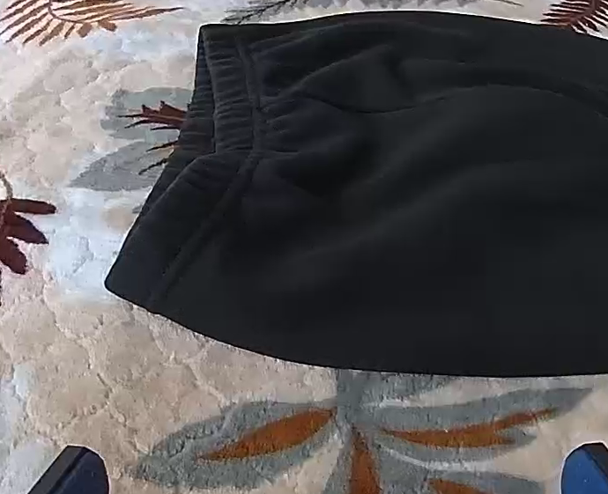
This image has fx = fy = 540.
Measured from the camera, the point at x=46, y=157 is 0.272m away.
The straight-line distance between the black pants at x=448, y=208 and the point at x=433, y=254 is 0.026m.
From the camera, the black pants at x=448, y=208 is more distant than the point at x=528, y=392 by 0.045m.
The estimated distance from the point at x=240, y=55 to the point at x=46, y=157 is 0.128m.
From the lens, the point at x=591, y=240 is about 0.234m away.
